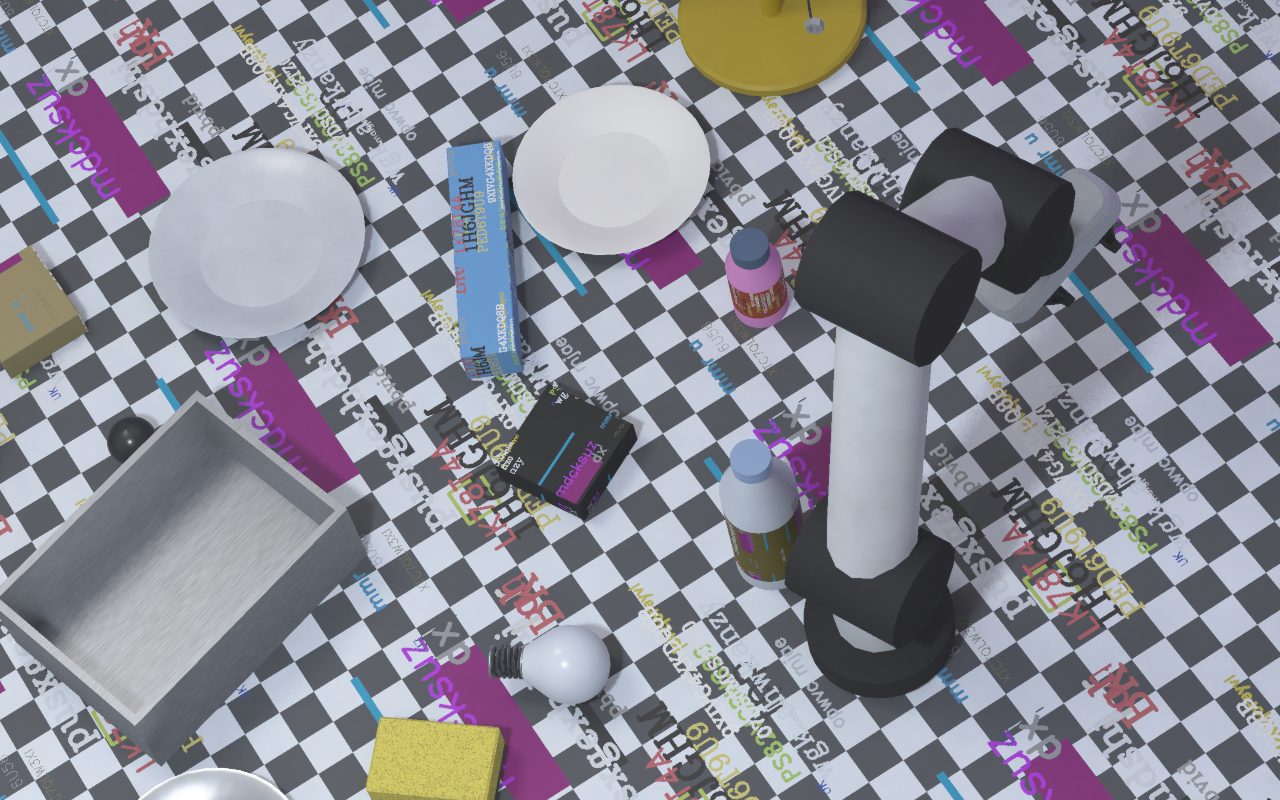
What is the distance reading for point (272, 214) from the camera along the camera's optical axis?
2960mm

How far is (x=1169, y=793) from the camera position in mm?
2625

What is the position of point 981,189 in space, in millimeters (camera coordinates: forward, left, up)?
(2447, -230, 142)

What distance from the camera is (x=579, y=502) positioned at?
9.092 ft

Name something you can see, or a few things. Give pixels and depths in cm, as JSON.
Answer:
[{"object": "plate", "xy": [611, 169], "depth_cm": 293.7}, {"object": "bulb", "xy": [556, 663], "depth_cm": 267.7}]

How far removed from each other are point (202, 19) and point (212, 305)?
0.943 ft

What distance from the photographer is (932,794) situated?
2.649 metres

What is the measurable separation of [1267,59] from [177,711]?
1.007 metres

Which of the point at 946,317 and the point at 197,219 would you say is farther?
the point at 197,219

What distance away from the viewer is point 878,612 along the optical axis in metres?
2.575

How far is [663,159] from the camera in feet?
9.630

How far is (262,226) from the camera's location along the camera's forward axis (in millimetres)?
2956

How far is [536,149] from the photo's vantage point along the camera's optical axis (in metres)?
2.943

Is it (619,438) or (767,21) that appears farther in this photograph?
(767,21)

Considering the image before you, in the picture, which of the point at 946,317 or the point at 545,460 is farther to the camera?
the point at 545,460

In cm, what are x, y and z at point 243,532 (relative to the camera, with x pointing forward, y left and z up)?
(282.5, 30.9, -10.3)

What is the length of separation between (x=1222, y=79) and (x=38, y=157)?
97.6cm

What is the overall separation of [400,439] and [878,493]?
500 mm
